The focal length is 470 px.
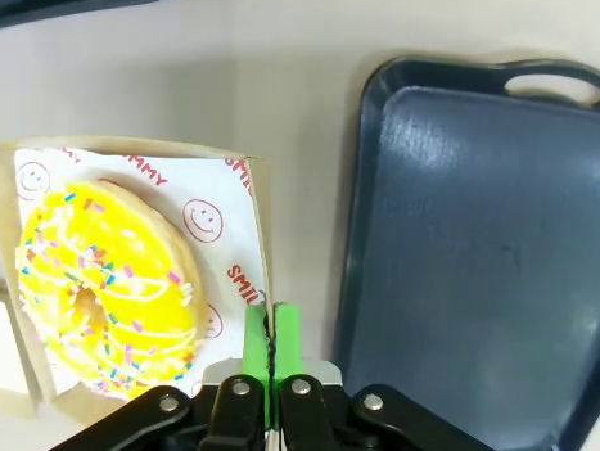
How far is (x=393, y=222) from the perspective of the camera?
32.9cm

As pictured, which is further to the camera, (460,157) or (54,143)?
(460,157)

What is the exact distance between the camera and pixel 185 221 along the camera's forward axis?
0.14 metres

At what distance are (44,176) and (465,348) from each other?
341mm

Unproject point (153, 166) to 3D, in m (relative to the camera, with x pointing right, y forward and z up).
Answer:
(-0.045, 0.139, 0.018)

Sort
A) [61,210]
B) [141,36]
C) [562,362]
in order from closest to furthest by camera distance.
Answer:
[61,210] → [141,36] → [562,362]

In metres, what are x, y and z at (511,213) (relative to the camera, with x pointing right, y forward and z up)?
(0.159, 0.326, 0.007)

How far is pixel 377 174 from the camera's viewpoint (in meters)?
0.32

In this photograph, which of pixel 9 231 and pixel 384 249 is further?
pixel 384 249

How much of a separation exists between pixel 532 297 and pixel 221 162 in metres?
0.31

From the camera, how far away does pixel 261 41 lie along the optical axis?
0.29 meters

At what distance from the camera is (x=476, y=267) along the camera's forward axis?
13.44 inches

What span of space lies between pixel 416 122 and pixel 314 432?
25.5 centimetres

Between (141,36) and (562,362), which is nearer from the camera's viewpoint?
(141,36)

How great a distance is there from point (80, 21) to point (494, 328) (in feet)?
1.30

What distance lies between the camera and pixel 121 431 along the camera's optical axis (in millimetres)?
88

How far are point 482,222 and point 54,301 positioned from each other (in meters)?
0.29

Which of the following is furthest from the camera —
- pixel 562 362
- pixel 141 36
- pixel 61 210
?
pixel 562 362

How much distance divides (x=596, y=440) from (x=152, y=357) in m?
0.52

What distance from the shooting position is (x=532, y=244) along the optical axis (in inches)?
13.17

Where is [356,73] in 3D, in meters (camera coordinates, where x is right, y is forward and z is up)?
(0.038, 0.295, 0.099)

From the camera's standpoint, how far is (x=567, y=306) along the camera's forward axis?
35.5cm

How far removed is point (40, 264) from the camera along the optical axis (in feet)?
0.47
